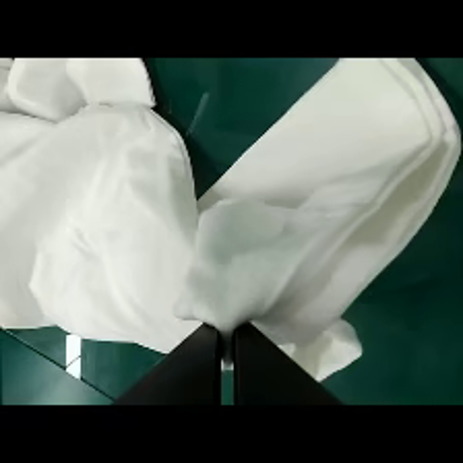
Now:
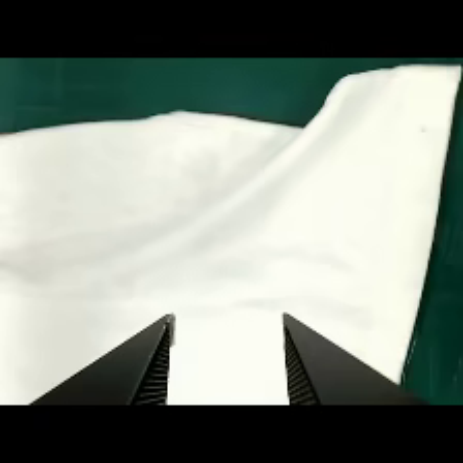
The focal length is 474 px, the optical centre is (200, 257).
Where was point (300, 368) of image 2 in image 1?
on the gripper
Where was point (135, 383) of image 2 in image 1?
on the gripper
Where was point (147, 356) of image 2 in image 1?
on the gripper
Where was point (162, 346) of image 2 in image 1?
on the gripper
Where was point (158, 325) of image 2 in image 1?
on the gripper
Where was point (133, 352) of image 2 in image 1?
on the gripper
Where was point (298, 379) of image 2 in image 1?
on the gripper
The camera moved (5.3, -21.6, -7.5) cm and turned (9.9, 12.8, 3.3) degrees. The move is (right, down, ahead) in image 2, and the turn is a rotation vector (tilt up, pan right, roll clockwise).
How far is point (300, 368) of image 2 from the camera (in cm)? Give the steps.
Match in image 1: it moves with the camera, so can't triangulate
Depth ≈ 13.6 cm
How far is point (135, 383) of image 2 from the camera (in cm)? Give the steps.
Match in image 1: it moves with the camera, so can't triangulate
Depth ≈ 12.3 cm
